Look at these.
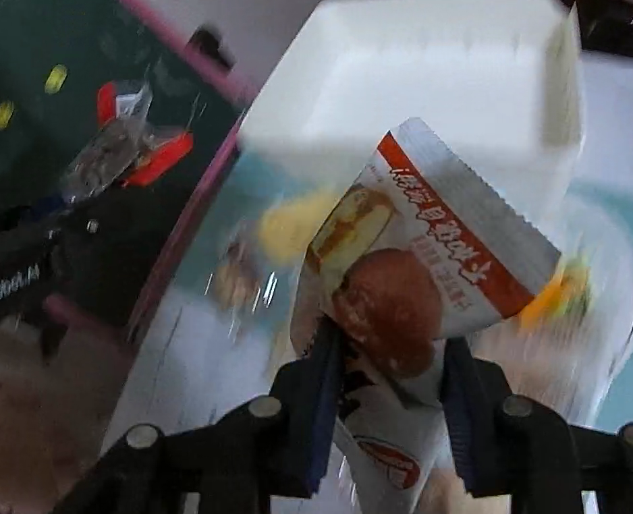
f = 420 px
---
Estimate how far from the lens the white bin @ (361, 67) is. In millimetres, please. 496
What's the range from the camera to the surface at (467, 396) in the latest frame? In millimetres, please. 87
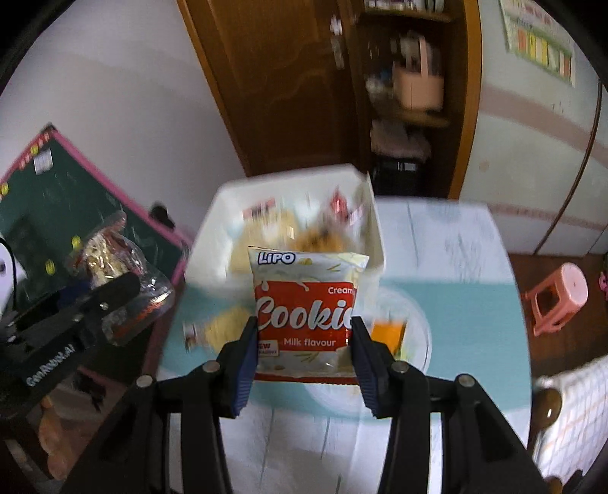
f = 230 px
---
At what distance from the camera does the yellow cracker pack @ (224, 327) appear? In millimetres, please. 336
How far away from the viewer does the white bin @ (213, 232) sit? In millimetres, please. 434
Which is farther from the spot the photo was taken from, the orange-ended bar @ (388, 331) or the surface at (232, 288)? surface at (232, 288)
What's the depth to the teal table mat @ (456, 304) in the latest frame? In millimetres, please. 311
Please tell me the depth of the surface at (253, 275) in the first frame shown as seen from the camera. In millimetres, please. 388
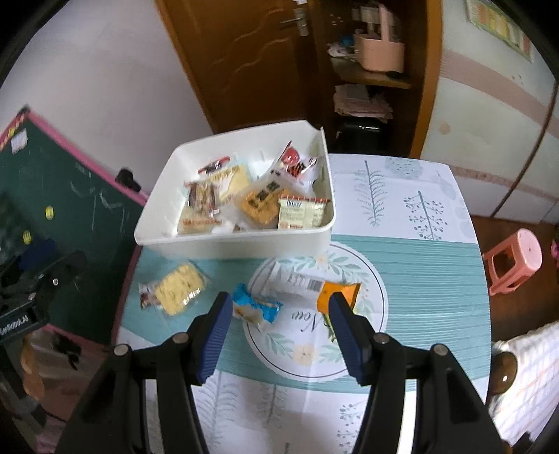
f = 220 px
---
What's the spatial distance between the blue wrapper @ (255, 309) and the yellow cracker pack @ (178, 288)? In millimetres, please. 128
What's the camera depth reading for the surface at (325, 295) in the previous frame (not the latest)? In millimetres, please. 111
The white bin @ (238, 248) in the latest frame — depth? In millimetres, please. 292
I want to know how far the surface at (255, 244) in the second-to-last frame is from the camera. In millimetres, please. 424
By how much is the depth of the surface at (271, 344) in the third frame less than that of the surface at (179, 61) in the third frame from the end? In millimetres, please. 387
